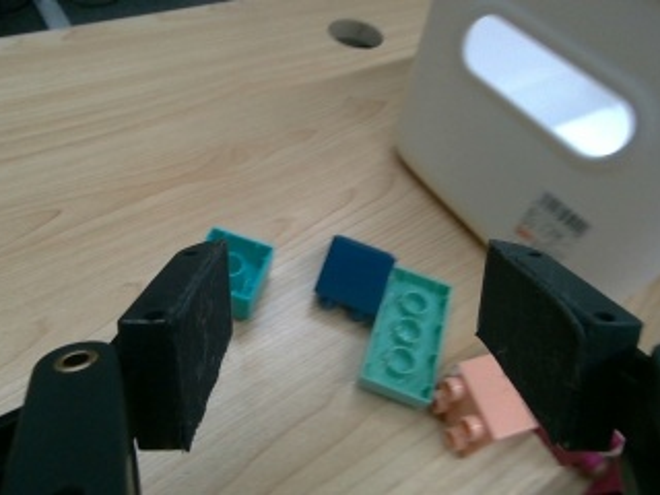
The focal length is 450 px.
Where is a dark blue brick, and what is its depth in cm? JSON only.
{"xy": [353, 275], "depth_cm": 21.0}
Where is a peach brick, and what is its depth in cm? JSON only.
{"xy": [479, 401], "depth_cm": 17.3}
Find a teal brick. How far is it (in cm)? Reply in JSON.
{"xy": [242, 271], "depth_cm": 20.4}
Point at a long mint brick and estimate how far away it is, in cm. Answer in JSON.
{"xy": [405, 335], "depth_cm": 21.2}
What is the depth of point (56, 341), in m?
0.194
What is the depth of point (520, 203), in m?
0.217
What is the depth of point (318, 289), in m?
0.213
